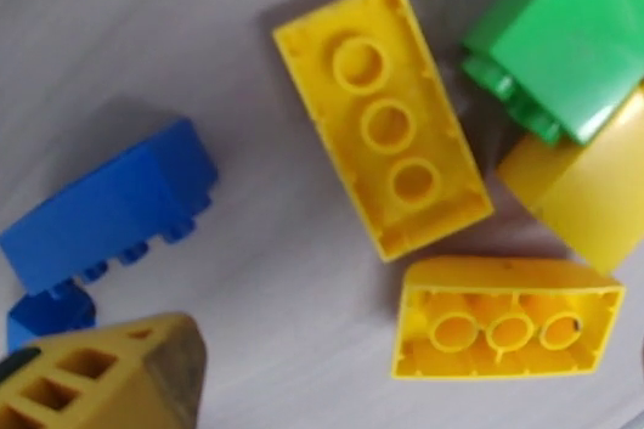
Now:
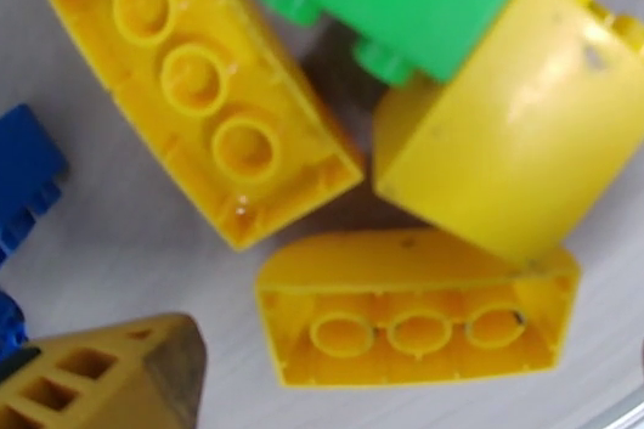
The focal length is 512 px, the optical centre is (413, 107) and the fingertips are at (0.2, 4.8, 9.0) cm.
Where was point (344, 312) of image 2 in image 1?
[462, 312]
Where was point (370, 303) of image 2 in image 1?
[483, 306]
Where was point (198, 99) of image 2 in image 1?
[387, 140]
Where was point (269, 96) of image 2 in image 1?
[439, 146]
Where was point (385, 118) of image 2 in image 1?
[516, 171]
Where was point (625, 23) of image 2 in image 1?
out of view
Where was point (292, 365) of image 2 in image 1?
[406, 357]
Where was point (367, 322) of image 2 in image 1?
[476, 321]
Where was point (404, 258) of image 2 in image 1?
[507, 274]
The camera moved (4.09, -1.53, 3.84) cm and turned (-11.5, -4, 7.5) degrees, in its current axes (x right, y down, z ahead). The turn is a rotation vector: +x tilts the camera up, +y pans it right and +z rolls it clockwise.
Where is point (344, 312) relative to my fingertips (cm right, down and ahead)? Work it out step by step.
Match in image 1: (462, 312)
Lens distortion: small
Corrected for the turn = (462, 312) rotated by (11.5, 4, -7.5) degrees = (513, 192)
Shift in x = 513 − 344 = 169 px
Pixels from centre = 513 − 413 = 100 px
Depth = (focal length × move right − pixels from centre × move ahead) ÷ shift = (512 × 4.09 − 100 × 3.84) ÷ 169 = (2094.08 − 384) ÷ 169 = 1710.08 ÷ 169 = 10.1 cm
Right of the camera ≈ -1.5 cm
Down from the camera ≈ 4.4 cm
Offset = (right, down, depth) − fingertips = (-1.5, 4.4, 10.1) − (0.2, 4.8, 9.0) = (-1.7, -0.4, 1.1) cm
Is that point where the fingertips would close? maybe
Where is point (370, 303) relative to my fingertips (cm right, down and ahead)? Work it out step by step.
Match in image 1: (483, 306)
Lens distortion: small
Corrected for the turn = (483, 306) rotated by (11.5, 4, -7.5) degrees = (533, 184)
Shift in x = 533 − 370 = 163 px
Pixels from centre = 533 − 413 = 120 px
Depth = (focal length × move right − pixels from centre × move ahead) ÷ shift = (512 × 4.09 − 120 × 3.84) ÷ 163 = (2094.08 − 460.8) ÷ 163 = 1633.28 ÷ 163 = 10.0 cm
Right of the camera ≈ -0.9 cm
Down from the camera ≈ 4.1 cm
Offset = (right, down, depth) − fingertips = (-0.9, 4.1, 10.0) − (0.2, 4.8, 9.0) = (-1.1, -0.7, 1.0) cm
Is that point where the fingertips would close? maybe
